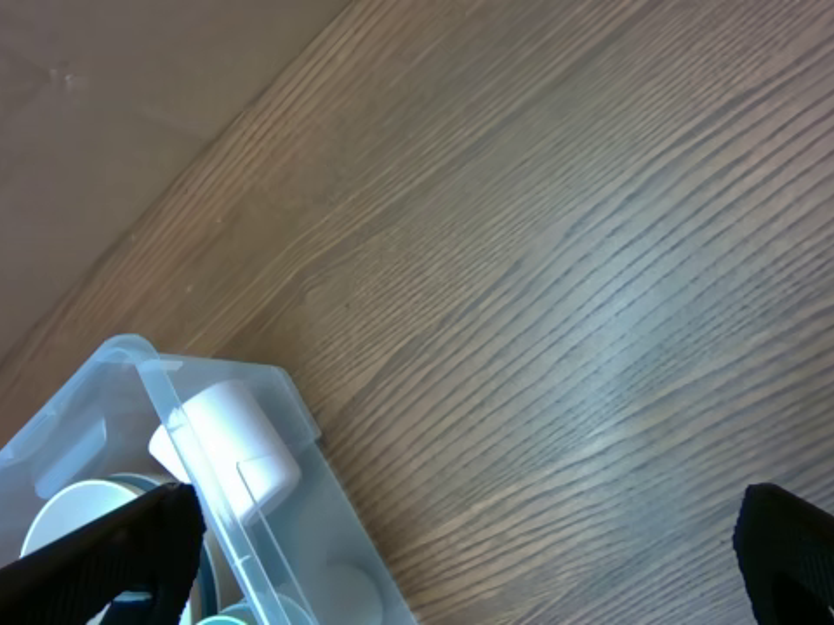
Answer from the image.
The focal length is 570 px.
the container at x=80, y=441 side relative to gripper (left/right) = left
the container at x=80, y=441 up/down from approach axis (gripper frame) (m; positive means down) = 0.172
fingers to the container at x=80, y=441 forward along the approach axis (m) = 0.240
